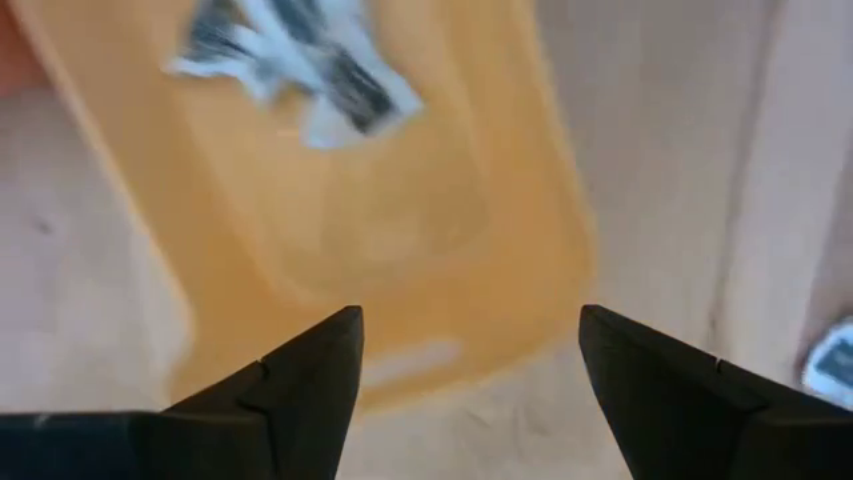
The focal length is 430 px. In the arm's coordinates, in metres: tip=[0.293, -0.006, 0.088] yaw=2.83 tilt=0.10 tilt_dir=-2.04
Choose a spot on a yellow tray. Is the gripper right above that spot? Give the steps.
Yellow tray: at (401, 240)
Going straight down, the gripper lands at: (450, 238)
Gap right in the picture: about -0.022 m
Gap up in the picture: about -0.001 m
Picture right, in the arm's axes = (cos(yaw), sin(yaw)) = (cos(2.83), sin(2.83)) = (-0.952, 0.307)
Picture up, in the arm's axes = (-sin(yaw), cos(yaw)) = (-0.307, -0.952)
Move = gap right * picture right + gap up * picture up = -0.022 * (-0.952, 0.307) + (-0.001) * (-0.307, -0.952) = (0.021, -0.006) m
Goal = tip + move = (0.293, -0.006) + (0.021, -0.006) = (0.314, -0.012) m
Distance to move = sqrt(0.021^2 + (-0.006)^2) = 0.022 m
Lined up (within 0.02 m)? 0.022 >= 0.02, so no
